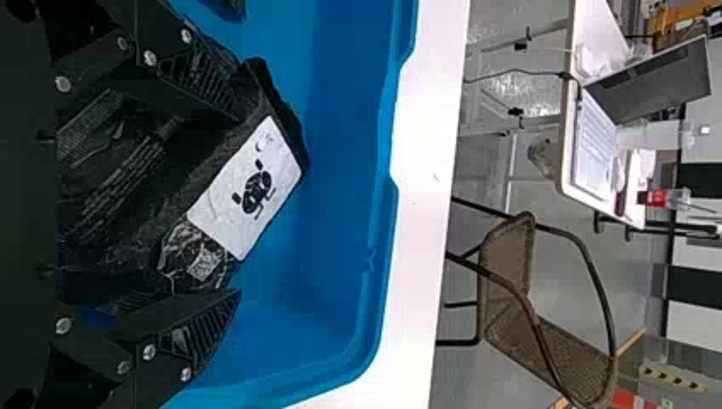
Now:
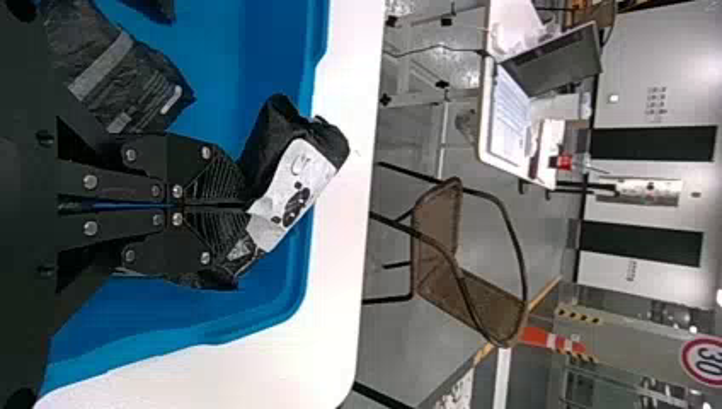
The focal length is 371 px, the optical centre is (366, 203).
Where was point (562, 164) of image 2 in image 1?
[654, 200]
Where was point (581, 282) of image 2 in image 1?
[671, 337]
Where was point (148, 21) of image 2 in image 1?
[216, 18]
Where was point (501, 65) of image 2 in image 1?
[585, 89]
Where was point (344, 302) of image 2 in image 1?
[414, 352]
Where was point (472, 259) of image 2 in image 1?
[540, 303]
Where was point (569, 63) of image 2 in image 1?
[668, 86]
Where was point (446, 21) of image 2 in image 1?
[521, 46]
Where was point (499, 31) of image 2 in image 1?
[583, 53]
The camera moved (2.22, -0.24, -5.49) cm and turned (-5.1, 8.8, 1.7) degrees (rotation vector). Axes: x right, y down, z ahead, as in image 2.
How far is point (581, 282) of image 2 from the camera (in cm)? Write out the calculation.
In image 1: (671, 337)
Lens distortion: small
With the camera's turn undone = (671, 337) rotated by (5.1, -8.8, -1.7) degrees = (583, 282)
Shift in x = 583 − 581 = 2 px, too small to triangulate
Estimated depth ≈ 745.8 cm
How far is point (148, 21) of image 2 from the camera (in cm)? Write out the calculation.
In image 1: (216, 18)
Lens distortion: small
With the camera's turn undone = (216, 18) rotated by (5.1, -8.8, -1.7) degrees = (127, -37)
Shift in y = -37 − 21 = -58 px
Pixels from centre = -37 − 203 = -240 px
Depth = (focal length × move down − pixels from centre × move ahead) ÷ shift = (371 × (-0.24) − (-240) × (-5.49)) ÷ (-58) = (-89.04 − 1317.6) ÷ (-58) = -1406.64 ÷ (-58) = 24.3 cm
